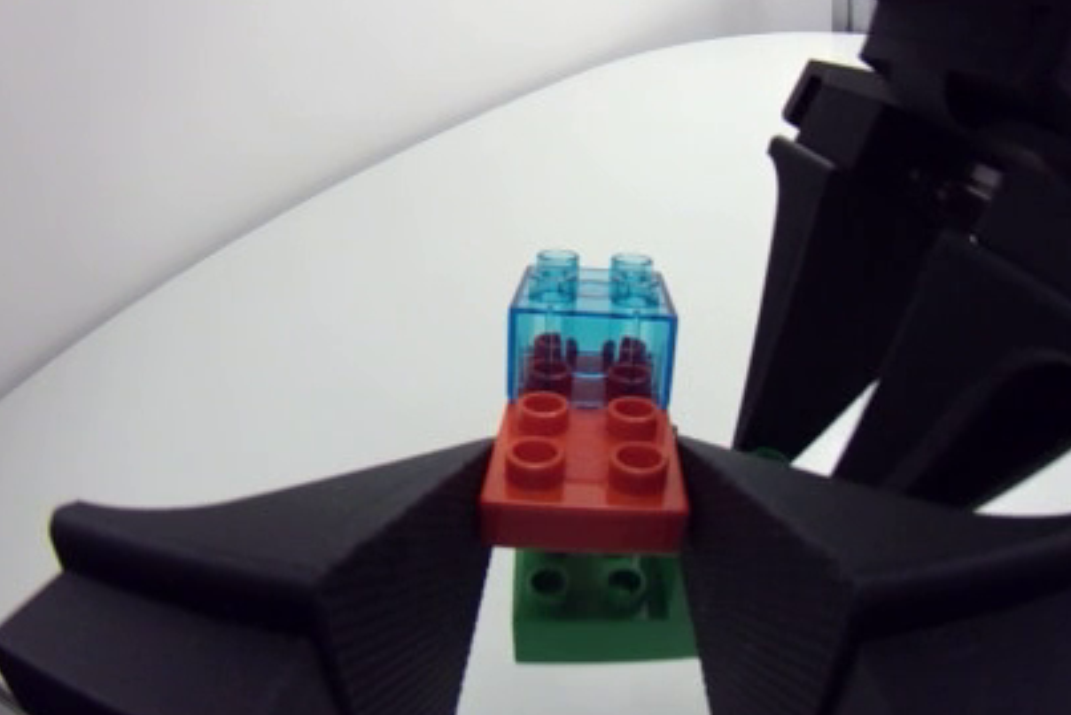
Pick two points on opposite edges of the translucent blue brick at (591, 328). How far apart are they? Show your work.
Physical span ≈ 3.1 cm
Edge pixels: (508, 325), (676, 332)
Span in the image = √((676 - 508)² + (332 - 325)²) = 168 px
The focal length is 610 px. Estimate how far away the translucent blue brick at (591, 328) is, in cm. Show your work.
Distance = focal length · physical span / span in the image = 610 · 3.1 / 168 = 11.3 cm
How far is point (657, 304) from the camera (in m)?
0.112
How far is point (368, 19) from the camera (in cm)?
58.9
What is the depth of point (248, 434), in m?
0.345
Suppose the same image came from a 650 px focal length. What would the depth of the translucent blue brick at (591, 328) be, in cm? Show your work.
Distance = focal length · physical span / span in the image = 650 · 3.1 / 168 = 12.0 cm
